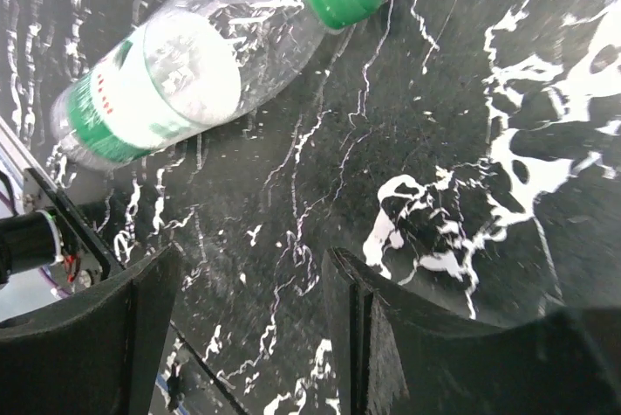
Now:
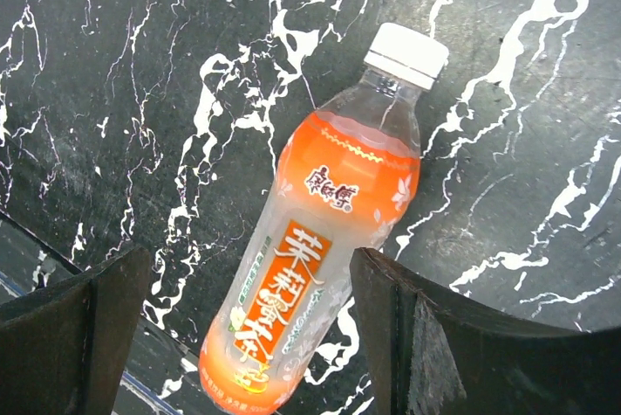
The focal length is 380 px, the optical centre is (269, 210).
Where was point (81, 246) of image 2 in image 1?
[216, 349]
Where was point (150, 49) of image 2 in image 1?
[317, 160]
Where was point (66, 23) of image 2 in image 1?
[229, 125]
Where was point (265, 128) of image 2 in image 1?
[464, 276]
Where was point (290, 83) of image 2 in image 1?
[512, 225]
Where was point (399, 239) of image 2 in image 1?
out of view
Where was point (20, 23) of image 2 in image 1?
hidden
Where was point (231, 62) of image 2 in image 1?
[422, 187]
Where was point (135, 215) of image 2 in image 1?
[278, 334]
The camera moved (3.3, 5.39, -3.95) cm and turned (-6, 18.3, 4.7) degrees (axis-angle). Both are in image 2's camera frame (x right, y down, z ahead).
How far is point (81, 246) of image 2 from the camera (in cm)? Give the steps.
In image 1: (216, 349)
Lens distortion: small
Without the rotation = (216, 349) rotated by (6, -18.3, -4.7) degrees = (97, 325)
Parallax in y = 325 - 246 = 79 px
Pixels from centre = 325 - 210 = 115 px
Depth = (focal length * move down - pixels from centre * move ahead) / parallax = (380 * 5.39 - 115 * (-3.95)) / 79 = (2048.2 - (-454.25)) / 79 = 2502.45 / 79 = 31.7 cm
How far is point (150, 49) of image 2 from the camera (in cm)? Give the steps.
In image 1: (317, 160)
Lens distortion: small
Without the rotation = (317, 160) rotated by (6, -18.3, -4.7) degrees = (188, 119)
Parallax in y = 119 - 49 = 70 px
Pixels from centre = 119 - 210 = -91 px
Depth = (focal length * move down - pixels from centre * move ahead) / parallax = (380 * 5.39 - (-91) * (-3.95)) / 70 = (2048.2 - 359.45) / 70 = 1688.75 / 70 = 24.1 cm
